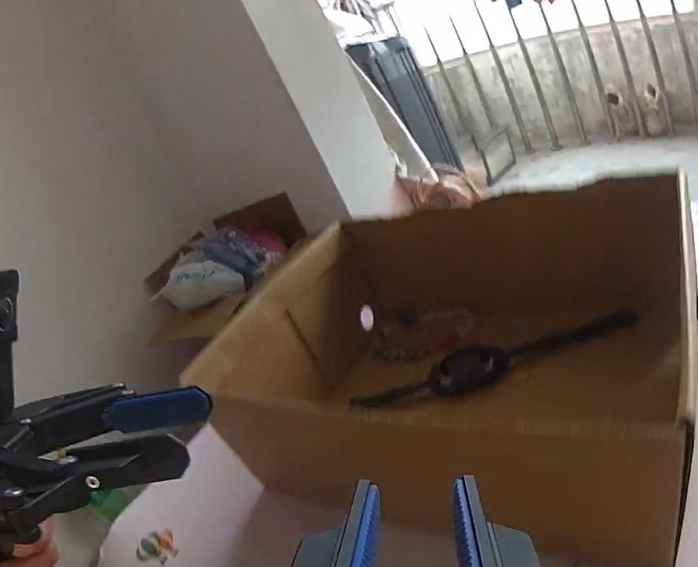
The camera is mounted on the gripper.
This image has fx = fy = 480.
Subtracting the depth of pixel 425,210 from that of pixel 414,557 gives -15.8 centimetres.
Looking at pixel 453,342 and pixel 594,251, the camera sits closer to pixel 594,251.
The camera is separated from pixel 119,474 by 15.2 centimetres.
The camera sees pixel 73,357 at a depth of 131.6 centimetres.
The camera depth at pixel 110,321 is 141.2 centimetres.
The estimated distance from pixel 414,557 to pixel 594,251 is 25.8 centimetres.
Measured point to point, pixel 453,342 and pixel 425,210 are 11.7 centimetres apart.
